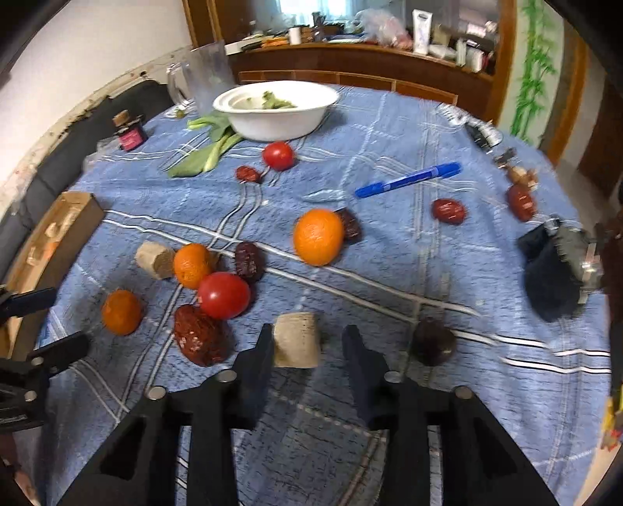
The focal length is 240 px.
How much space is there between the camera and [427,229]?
169mm

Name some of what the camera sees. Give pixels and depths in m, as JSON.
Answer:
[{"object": "blue pen", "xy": [409, 179], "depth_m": 0.198}, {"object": "pale chunk", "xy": [297, 341], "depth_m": 0.111}]

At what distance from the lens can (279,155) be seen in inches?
8.18

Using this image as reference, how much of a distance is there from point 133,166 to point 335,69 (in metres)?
0.711

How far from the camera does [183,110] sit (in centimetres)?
39.9

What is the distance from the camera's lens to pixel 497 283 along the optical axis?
13.3 centimetres

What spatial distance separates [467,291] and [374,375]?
102 mm

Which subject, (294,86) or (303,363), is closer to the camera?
(303,363)

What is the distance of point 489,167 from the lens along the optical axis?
0.695 feet

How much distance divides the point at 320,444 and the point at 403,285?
4.24 inches

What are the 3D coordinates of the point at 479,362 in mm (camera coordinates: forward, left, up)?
(108, -103, -56)

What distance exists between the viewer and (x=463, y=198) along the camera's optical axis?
0.183 metres

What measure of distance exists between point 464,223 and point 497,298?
0.234 ft

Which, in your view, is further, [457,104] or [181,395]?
[457,104]

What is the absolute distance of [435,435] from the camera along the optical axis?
92 millimetres

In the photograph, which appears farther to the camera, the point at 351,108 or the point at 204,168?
the point at 351,108

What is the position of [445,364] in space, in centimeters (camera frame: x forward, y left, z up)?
(11.4, -8.0, -5.6)

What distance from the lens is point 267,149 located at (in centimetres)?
21.1
